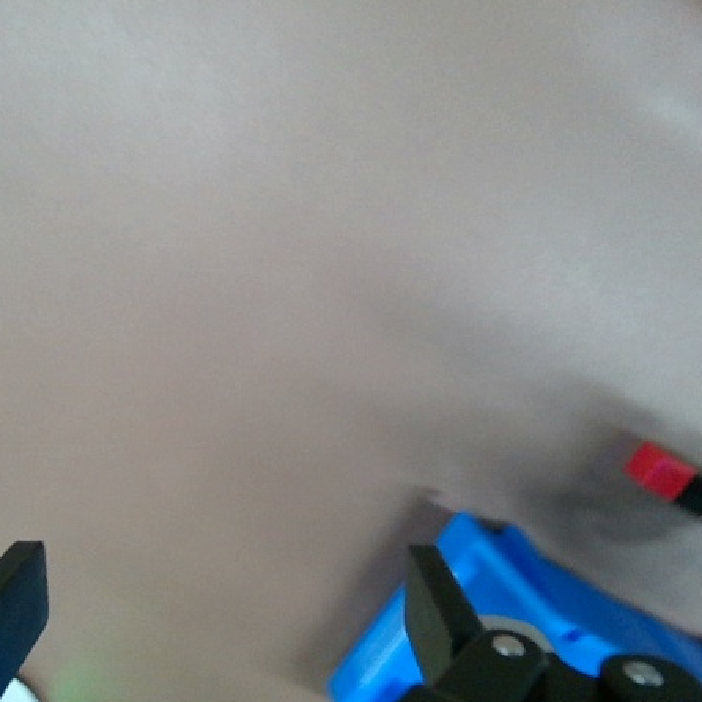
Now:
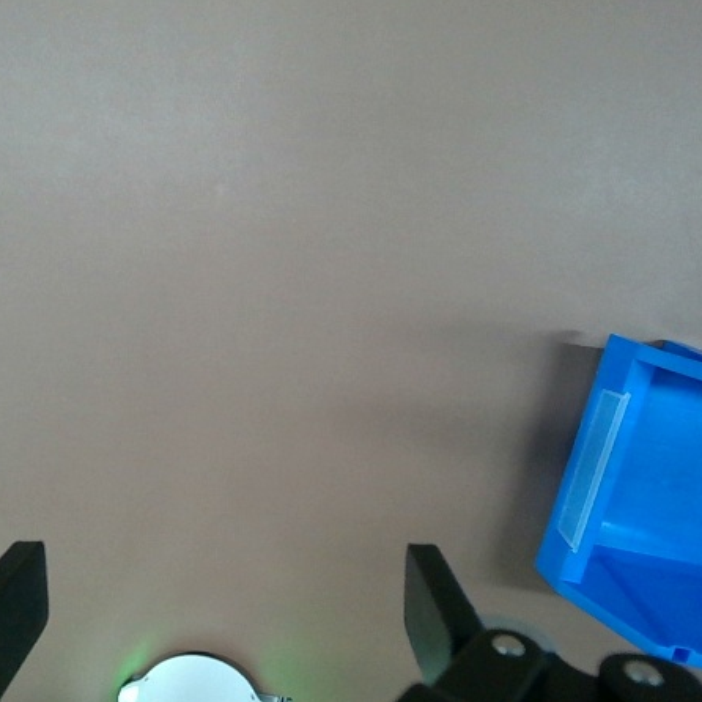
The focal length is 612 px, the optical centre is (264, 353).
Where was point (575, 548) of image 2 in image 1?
[365, 682]
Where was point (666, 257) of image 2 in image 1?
[538, 453]
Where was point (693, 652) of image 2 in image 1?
out of view
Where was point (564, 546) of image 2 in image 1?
[358, 677]
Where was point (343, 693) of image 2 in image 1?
out of view
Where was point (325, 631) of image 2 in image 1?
[125, 674]
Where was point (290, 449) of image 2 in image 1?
[144, 507]
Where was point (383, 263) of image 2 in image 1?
[286, 371]
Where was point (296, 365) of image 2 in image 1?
[174, 435]
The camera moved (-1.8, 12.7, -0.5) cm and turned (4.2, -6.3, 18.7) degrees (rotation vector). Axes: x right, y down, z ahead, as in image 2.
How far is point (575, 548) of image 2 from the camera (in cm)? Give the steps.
Match in image 1: (365, 682)
Lens distortion: small
Without the rotation = (365, 682) rotated by (-4.2, 6.3, -18.7) degrees = (557, 689)
Shift in y = 689 - 548 = 141 px
Pixels from centre = 689 - 353 = 336 px
Depth = (focal length * move down - pixels from centre * move ahead) / shift = (612 * 12.7 - 336 * (-0.5)) / 141 = (7772.4 - (-168)) / 141 = 7940.4 / 141 = 56.3 cm
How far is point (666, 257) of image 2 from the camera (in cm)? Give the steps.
Match in image 1: (538, 453)
Lens distortion: small
Without the rotation = (538, 453) rotated by (-4.2, 6.3, -18.7) degrees = (652, 395)
Shift in y = 395 - 257 = 138 px
Pixels from centre = 395 - 353 = 42 px
Depth = (focal length * move down - pixels from centre * move ahead) / shift = (612 * 12.7 - 42 * (-0.5)) / 138 = (7772.4 - (-21)) / 138 = 7793.4 / 138 = 56.5 cm
